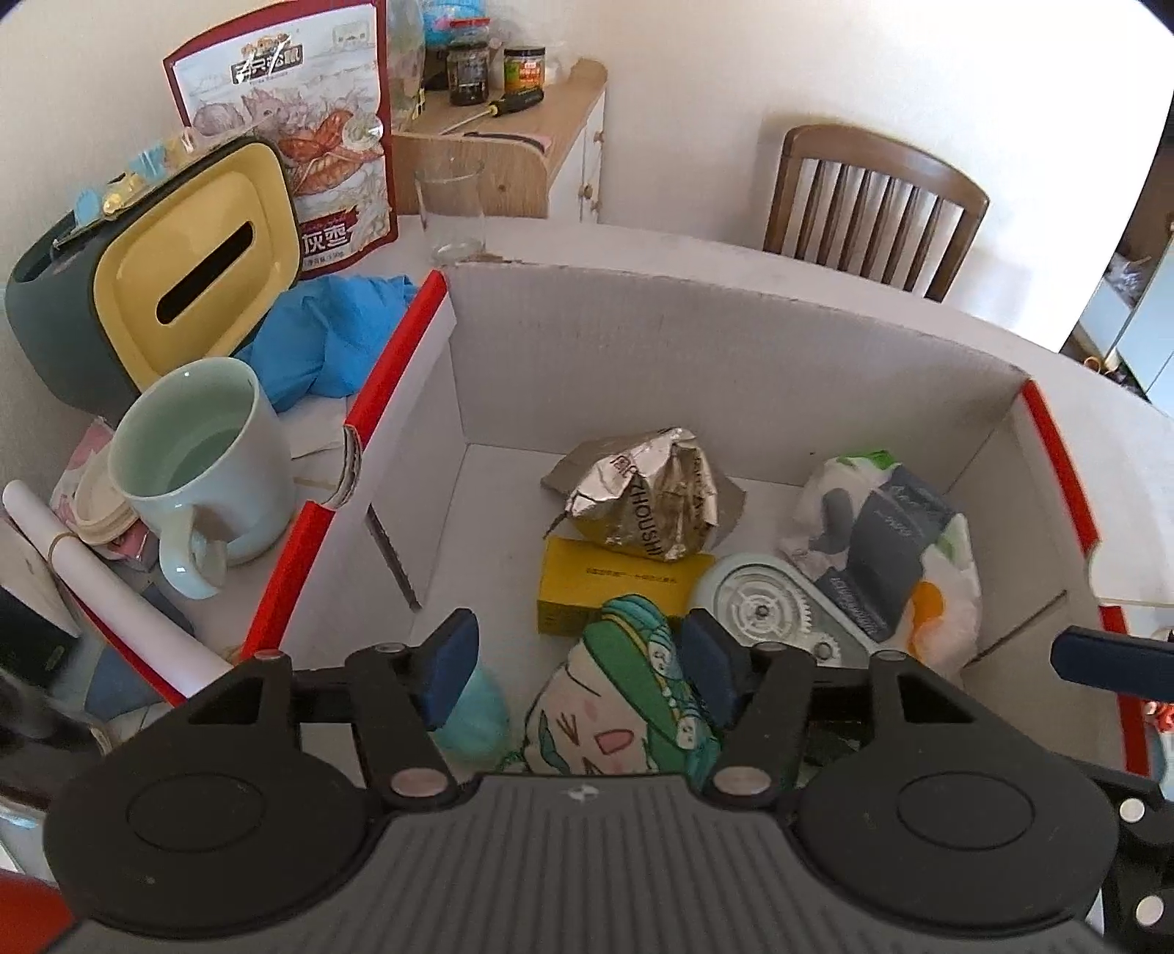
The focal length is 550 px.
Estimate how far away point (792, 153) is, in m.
0.772
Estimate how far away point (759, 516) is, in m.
0.269
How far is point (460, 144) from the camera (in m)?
0.415
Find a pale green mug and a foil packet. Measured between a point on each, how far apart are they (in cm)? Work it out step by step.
Pale green mug: at (197, 439), depth: about 23.6 cm
Foil packet: at (646, 494), depth: about 20.0 cm
Gap across the image: about 22.6 cm
Depth gap = 23.6 - 20.0 = 3.6 cm
Straight-line distance = sqrt(gap across the image^2 + depth gap^2) = sqrt(22.6^2 + 3.6^2) = 22.9 cm
